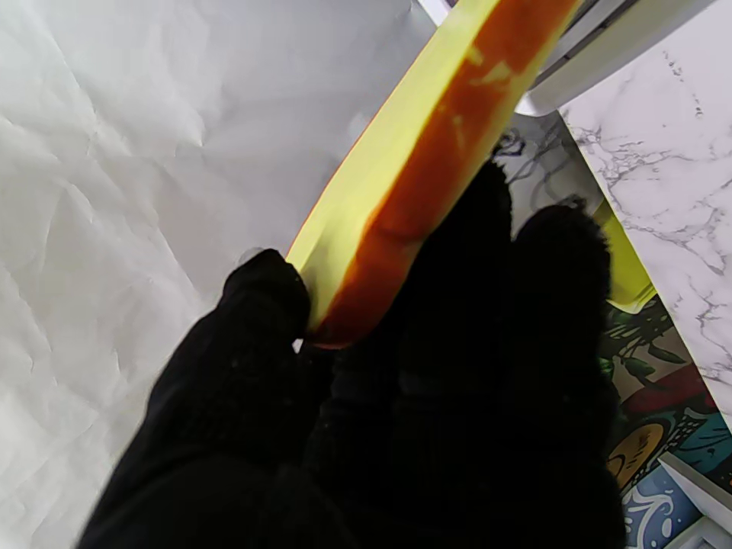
| true distance the spot at pixel (283, 192) to the spot at pixel (110, 349) | 367 mm |
| the spot at pixel (110, 349) farther than the spot at pixel (514, 94) by | 500 mm |
| range the spot at pixel (514, 94) to the spot at pixel (6, 300) | 722 mm |
| camera-to-spot at pixel (189, 146) distance | 675 mm |
| distant one of the spot at pixel (98, 407), the spot at pixel (275, 277) | the spot at pixel (98, 407) |
| line length the spot at pixel (189, 146) to the spot at pixel (98, 407) | 432 mm |
| the spot at pixel (283, 192) depth from viewpoint | 708 mm |
| depth reading for the spot at pixel (6, 300) | 555 mm |
